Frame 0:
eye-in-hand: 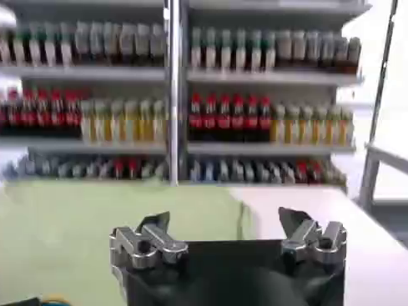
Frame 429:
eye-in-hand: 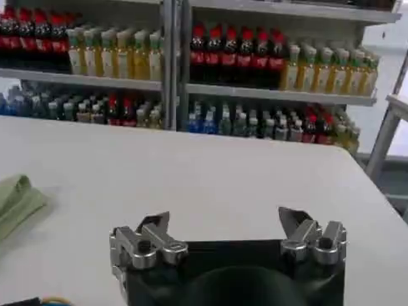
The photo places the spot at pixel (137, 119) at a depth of 4.5 ft.
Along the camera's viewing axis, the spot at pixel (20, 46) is 4.2 ft out.
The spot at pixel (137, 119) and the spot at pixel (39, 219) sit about 3.5 ft from each other.
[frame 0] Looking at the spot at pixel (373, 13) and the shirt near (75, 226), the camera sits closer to the shirt near (75, 226).
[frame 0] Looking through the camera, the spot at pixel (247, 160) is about 5.4 ft away.
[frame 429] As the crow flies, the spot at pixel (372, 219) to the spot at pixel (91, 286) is 1.2 ft.
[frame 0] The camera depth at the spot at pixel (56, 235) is 1.6 ft.
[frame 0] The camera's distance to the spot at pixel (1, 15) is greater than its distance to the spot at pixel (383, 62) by 1.8 ft.
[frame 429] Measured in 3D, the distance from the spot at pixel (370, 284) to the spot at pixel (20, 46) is 5.0 ft.
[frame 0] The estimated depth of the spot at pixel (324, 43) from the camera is 4.4 ft.
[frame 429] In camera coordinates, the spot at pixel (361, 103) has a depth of 4.1 ft.
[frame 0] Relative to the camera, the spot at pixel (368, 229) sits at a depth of 1.7 ft.
